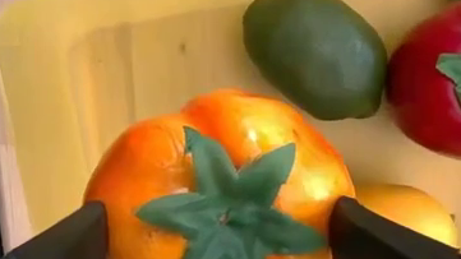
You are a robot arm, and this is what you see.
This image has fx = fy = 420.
Which direction, right or left, would a camera pan that heads toward the yellow tray at (116, 47)?
Answer:
left
A person stands in front of the camera, facing it. Which of their hands, right or left, is farther from the green avocado at (314, 46)?
Answer:
right
